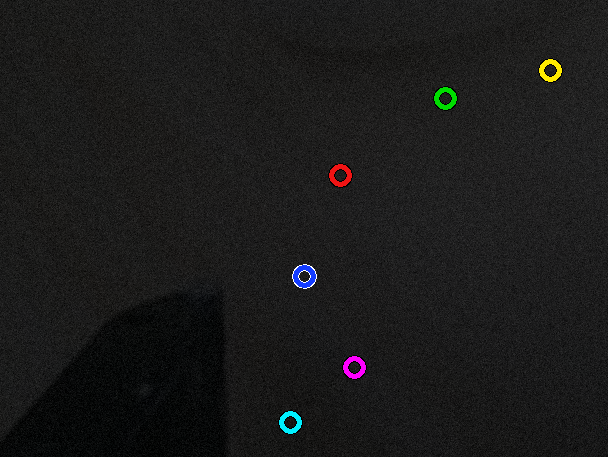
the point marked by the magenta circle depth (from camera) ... 127 millimetres.
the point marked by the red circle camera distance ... 138 millimetres.
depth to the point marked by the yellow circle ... 142 millimetres.
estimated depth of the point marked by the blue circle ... 132 millimetres.
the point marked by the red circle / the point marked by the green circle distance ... 19 millimetres.
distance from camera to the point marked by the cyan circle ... 125 millimetres.
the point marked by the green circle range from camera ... 142 millimetres.
